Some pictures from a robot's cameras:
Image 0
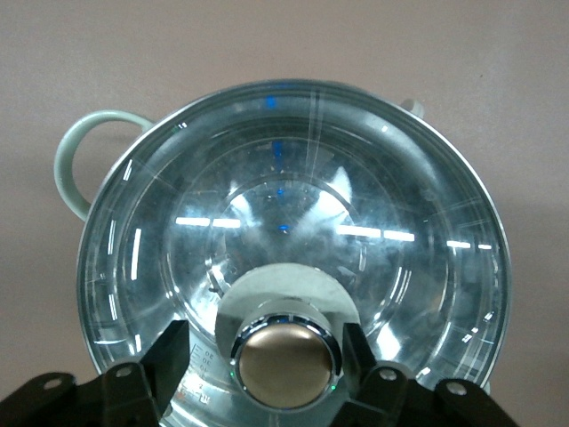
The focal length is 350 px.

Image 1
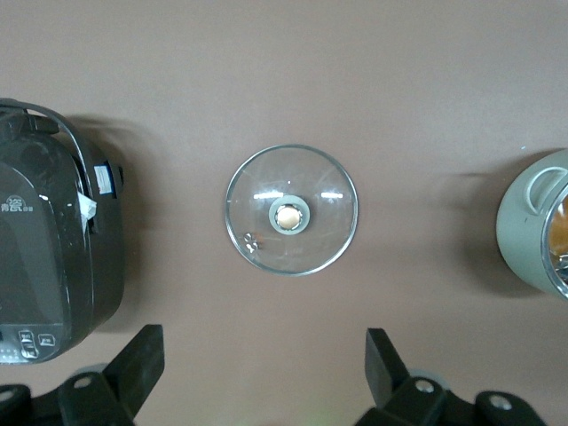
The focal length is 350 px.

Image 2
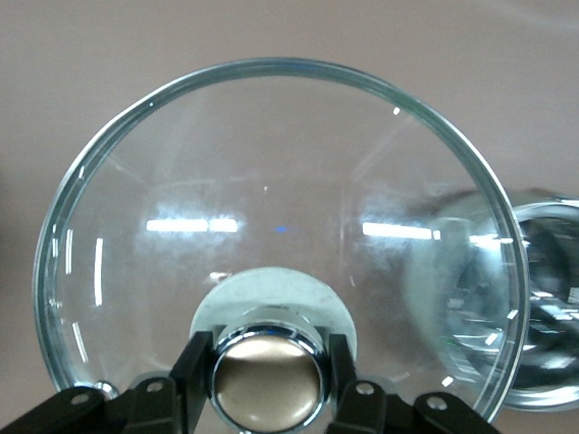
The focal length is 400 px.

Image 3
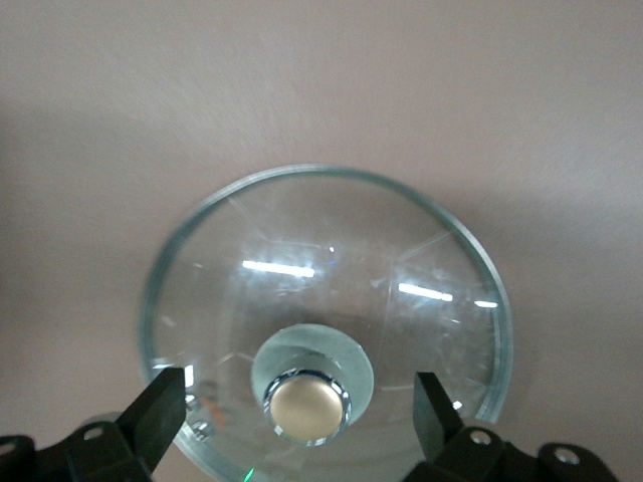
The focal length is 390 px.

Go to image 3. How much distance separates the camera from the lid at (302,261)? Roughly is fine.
10 inches or so.
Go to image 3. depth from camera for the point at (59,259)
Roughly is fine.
Maybe 10 inches.
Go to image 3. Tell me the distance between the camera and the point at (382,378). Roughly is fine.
The point at (382,378) sits about 10 inches away.
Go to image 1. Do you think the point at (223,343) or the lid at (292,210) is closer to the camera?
The lid at (292,210) sits closer.
